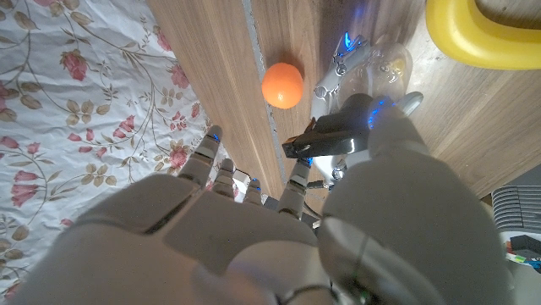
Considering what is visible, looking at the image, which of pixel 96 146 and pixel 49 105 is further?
pixel 96 146

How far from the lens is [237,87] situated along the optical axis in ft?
1.517

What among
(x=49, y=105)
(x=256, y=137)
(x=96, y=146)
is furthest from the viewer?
(x=256, y=137)

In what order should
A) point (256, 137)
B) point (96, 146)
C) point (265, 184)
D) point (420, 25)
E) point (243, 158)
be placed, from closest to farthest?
point (420, 25)
point (96, 146)
point (256, 137)
point (243, 158)
point (265, 184)

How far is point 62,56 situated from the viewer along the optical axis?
320 millimetres

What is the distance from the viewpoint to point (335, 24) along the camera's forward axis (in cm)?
26.6

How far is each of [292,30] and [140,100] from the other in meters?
0.365

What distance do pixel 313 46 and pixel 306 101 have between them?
0.105m

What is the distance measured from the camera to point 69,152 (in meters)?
0.352

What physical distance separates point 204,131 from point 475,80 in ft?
2.038

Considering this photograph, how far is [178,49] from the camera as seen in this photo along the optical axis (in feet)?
1.506

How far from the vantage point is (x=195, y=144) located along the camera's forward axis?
601mm

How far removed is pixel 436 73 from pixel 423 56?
3.0 cm

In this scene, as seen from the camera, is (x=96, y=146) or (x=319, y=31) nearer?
(x=319, y=31)

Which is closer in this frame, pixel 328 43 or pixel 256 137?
pixel 328 43

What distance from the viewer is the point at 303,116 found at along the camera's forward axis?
1.407ft

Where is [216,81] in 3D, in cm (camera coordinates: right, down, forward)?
(-14.5, -18.1, 48.1)

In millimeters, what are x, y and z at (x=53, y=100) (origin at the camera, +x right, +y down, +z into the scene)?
(-370, -91, 319)

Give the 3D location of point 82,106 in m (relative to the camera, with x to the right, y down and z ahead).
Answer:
(-0.353, -0.090, 0.350)

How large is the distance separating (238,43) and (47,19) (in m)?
0.296

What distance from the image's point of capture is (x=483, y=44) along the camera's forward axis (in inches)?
7.56

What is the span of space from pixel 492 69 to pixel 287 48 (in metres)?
0.267

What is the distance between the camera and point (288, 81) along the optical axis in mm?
317
